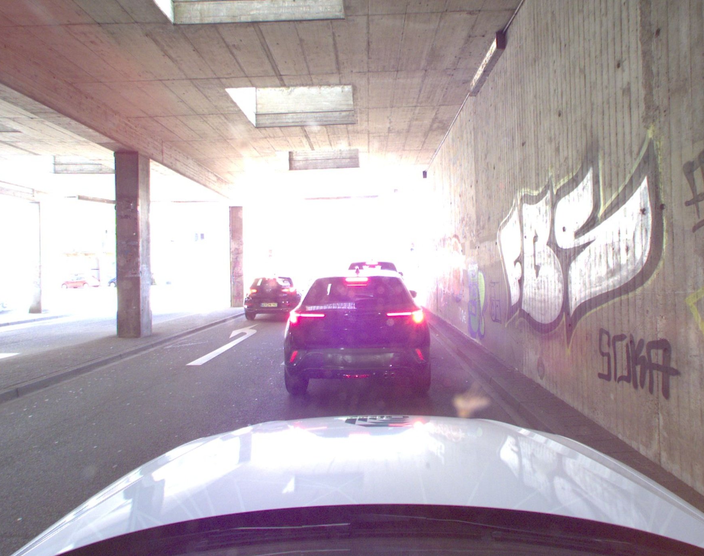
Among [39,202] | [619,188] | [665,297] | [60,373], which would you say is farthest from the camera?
[39,202]

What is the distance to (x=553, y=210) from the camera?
4.16 meters

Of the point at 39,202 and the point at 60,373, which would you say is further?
the point at 39,202

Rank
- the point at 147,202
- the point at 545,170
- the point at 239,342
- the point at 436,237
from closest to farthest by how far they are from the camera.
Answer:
1. the point at 545,170
2. the point at 239,342
3. the point at 147,202
4. the point at 436,237

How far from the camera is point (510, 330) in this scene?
5.65 meters

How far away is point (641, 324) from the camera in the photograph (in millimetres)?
2843

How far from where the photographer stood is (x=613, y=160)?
312 centimetres

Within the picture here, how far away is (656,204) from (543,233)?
1817mm

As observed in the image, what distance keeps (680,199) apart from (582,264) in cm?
123

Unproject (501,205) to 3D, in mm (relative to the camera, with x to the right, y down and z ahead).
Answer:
(2307, -1102, 5816)

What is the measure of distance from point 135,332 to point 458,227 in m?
7.52

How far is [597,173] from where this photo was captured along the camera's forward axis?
3.31 m

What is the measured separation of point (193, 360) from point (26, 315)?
13288 millimetres

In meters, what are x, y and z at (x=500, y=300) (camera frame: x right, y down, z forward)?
(2.37, 0.35, 6.04)

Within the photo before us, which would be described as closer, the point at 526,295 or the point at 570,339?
the point at 570,339

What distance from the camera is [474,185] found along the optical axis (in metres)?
7.24

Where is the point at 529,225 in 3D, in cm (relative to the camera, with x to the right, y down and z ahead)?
(228, -67, 484)

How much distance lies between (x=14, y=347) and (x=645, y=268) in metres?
11.1

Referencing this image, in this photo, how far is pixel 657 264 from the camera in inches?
104

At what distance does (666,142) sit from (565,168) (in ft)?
4.54

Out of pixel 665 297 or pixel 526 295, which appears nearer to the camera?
pixel 665 297

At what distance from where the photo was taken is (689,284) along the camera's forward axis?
2.40 meters

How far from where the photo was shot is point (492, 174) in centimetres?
627
